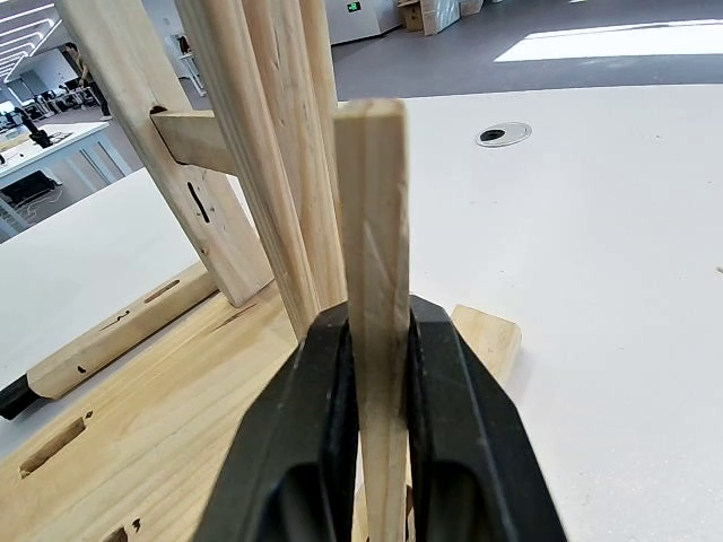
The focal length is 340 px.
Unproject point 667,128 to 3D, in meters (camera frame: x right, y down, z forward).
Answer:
(0.257, -0.141, 0.300)

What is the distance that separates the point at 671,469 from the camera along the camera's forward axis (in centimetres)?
13.2

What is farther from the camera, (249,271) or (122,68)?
(249,271)

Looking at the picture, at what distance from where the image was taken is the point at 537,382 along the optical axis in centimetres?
17.1

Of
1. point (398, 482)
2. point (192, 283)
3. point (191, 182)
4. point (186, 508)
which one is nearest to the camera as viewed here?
point (398, 482)

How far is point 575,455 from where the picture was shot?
14.5 cm

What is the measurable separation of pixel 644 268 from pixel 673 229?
42 mm

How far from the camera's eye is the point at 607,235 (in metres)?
0.228

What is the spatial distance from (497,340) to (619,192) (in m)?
0.177

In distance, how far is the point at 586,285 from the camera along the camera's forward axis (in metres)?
0.205

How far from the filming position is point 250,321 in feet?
0.804

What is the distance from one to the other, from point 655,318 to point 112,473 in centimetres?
30.1

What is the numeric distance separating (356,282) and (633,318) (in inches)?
7.10

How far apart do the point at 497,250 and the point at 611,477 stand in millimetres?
151

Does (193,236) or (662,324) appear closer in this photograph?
(662,324)

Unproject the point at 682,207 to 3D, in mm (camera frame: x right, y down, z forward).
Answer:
(205, -54, 228)

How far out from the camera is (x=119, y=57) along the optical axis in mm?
175

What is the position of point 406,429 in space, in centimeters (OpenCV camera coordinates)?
(0.7, 3.4, 8.3)

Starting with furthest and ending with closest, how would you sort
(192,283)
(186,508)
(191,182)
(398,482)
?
(192,283) → (191,182) → (186,508) → (398,482)

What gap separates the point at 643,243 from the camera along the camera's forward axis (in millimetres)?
215

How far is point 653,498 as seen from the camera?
12.8 cm

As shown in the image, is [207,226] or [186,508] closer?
[186,508]
